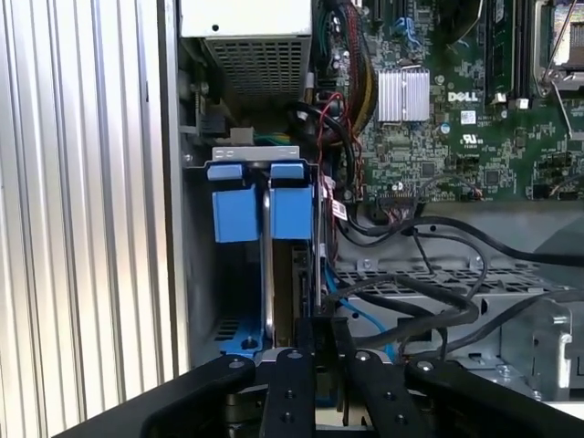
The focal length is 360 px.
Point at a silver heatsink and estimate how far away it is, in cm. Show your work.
Location: (404, 87)
Edges: (403, 68), (403, 120)
Size in pixels = 120 - 68 = 52 px
Real size ≈ 4.4 cm
Depth = focal length × real size / size in pixels = 360 × 4.4 / 52 = 30.5 cm
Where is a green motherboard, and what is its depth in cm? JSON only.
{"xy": [516, 152], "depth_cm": 32.0}
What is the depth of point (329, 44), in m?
0.30
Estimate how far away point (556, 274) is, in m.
0.27
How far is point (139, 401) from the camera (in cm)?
8.5
